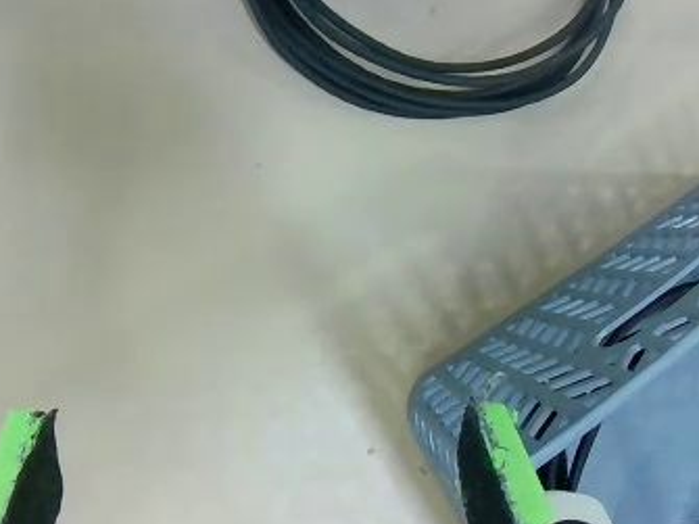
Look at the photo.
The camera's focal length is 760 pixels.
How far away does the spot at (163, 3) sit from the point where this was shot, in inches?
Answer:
Close to 11.1 inches.
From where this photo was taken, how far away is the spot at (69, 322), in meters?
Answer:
Depth: 0.288 meters.
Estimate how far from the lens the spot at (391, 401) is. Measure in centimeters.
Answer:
31.8 centimeters, roughly.
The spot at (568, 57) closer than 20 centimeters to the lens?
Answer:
nope
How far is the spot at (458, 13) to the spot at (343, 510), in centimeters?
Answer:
That's roughly 21.9 centimeters.
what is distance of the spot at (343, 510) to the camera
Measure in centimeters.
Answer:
Roughly 31.8 centimeters from the viewpoint.
